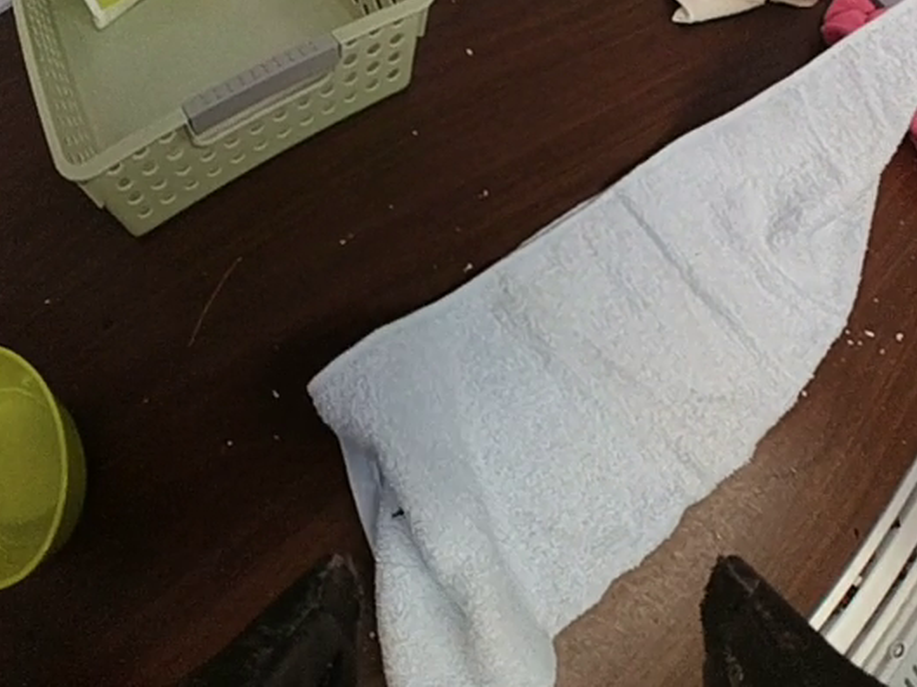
Q: Going sideways, which direction moves the gripper toward the basket at (290,32): right or left?
1) right 2) left
A: 2) left
Q: Would moving the gripper ahead by 600 millimeters leave its fingertips short of the basket at (290,32)?
1) Yes 2) No
A: 2) No
